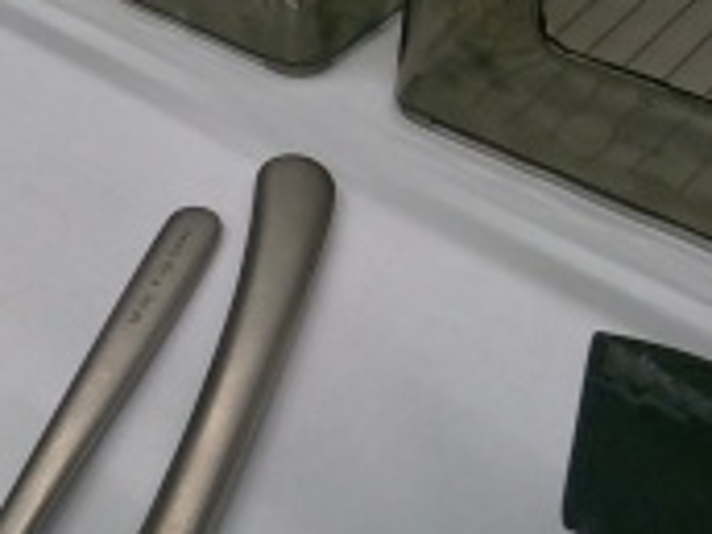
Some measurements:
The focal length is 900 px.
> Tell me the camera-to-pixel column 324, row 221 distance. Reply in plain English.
Pixel column 324, row 221 appears at a camera distance of 19.7 centimeters.
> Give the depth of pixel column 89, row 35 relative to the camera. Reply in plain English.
The depth of pixel column 89, row 35 is 25.2 centimeters.
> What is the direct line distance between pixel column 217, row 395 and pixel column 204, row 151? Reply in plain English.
Going straight from pixel column 217, row 395 to pixel column 204, row 151 covers 7.5 centimeters.
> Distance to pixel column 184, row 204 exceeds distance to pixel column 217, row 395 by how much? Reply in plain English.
Compared with pixel column 217, row 395, pixel column 184, row 204 is farther from the lens by 3.9 centimeters.
